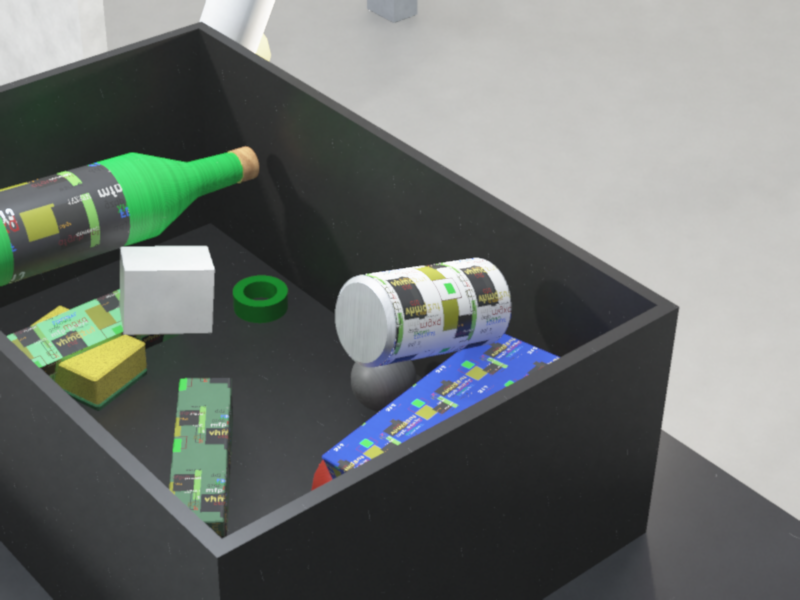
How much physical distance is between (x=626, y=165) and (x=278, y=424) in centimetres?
182.1

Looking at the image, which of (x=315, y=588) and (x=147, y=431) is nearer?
(x=315, y=588)

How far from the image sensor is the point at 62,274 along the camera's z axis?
1511 millimetres

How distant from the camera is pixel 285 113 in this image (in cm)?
142.0

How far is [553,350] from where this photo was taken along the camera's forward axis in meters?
1.241

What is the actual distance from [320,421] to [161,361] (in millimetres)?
167

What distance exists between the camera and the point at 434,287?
1128mm

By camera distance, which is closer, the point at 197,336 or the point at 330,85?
the point at 197,336

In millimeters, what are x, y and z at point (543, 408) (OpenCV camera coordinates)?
(97, 74, 1068)

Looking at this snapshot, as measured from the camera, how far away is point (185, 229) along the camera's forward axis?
62.57 inches

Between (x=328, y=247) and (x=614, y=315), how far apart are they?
36.3 cm

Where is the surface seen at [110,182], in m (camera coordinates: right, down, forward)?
(-0.245, -0.100, 1.335)

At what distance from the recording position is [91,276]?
5.006 feet

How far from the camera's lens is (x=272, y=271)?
1.538 m

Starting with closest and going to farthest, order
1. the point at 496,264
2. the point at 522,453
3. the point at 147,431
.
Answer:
the point at 522,453, the point at 496,264, the point at 147,431

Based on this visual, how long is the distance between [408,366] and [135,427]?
0.238m

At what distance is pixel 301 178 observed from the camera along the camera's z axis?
1439 millimetres
